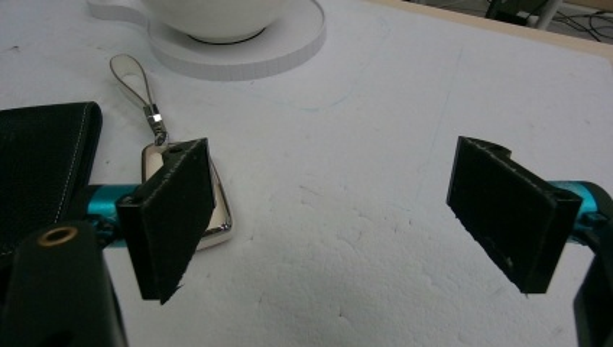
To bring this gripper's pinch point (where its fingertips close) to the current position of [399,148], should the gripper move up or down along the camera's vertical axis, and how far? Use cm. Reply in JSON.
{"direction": "up", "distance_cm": 2.3}

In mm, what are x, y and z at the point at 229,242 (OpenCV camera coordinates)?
(-40, 36, 164)

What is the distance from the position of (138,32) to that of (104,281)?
322 mm

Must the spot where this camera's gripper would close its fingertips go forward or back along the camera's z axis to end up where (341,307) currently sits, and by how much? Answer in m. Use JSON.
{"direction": "forward", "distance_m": 0.031}

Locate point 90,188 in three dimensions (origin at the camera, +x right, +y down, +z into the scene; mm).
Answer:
(-57, 4, 83)

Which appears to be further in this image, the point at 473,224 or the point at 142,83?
the point at 142,83

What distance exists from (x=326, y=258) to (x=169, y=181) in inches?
3.91

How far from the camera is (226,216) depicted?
0.160 metres

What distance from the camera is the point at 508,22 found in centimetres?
171.0

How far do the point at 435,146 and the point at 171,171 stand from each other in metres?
0.176

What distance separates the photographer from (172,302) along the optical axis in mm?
144

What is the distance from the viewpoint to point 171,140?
0.211 meters

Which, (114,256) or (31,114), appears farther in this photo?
(31,114)

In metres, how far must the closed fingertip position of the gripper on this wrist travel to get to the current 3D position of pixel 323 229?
0.062

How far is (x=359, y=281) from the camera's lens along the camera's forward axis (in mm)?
151

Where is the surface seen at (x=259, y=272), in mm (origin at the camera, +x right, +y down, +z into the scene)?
(-23, 49, 154)

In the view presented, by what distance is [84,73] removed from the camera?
26.0 centimetres

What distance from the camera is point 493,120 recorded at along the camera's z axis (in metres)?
0.227

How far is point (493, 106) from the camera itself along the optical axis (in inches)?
9.36

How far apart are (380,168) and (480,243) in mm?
108

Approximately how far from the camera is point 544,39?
12.31 inches

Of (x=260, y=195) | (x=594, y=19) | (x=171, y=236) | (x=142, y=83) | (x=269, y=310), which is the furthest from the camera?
(x=594, y=19)

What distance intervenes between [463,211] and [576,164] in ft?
0.531

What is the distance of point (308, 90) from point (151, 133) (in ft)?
0.392

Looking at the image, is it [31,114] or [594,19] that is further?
[594,19]

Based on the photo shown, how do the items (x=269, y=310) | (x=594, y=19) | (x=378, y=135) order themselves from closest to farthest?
1. (x=269, y=310)
2. (x=378, y=135)
3. (x=594, y=19)

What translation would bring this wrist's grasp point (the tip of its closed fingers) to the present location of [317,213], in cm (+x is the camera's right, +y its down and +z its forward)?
(-0.3, 1.6, 6.3)
